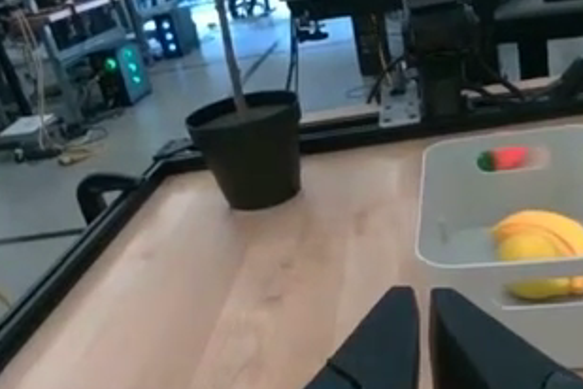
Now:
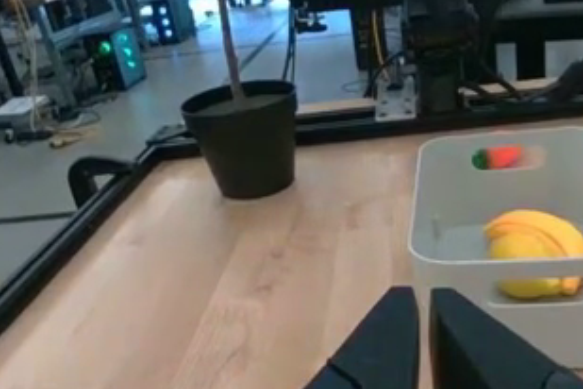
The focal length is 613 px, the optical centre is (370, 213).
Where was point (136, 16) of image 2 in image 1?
[140, 31]
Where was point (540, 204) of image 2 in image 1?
[547, 204]
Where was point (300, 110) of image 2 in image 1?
[304, 119]
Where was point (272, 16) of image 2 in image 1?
[274, 25]
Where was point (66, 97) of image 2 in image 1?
[74, 114]
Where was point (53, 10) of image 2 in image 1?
[58, 29]
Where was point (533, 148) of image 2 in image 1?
[537, 147]
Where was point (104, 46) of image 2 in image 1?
[110, 62]
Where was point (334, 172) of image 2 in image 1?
[340, 180]
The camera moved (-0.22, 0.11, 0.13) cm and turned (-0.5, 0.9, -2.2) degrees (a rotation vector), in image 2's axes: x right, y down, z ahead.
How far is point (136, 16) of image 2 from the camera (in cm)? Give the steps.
Match in image 1: (140, 31)
Lens distortion: small
With the camera's turn undone = (140, 31) rotated by (0.5, -0.9, 2.2) degrees = (136, 15)
Shift in y = 15 − 16 = -1 px, too small to triangulate
Depth by eye ≈ 480.6 cm
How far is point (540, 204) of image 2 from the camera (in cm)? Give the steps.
Match in image 1: (547, 204)
Lens distortion: small
With the camera's turn undone = (547, 204) rotated by (0.5, -0.9, 2.2) degrees = (537, 205)
Shift in x = 537 − 540 = -3 px, too small to triangulate
Depth by eye ≈ 49.0 cm
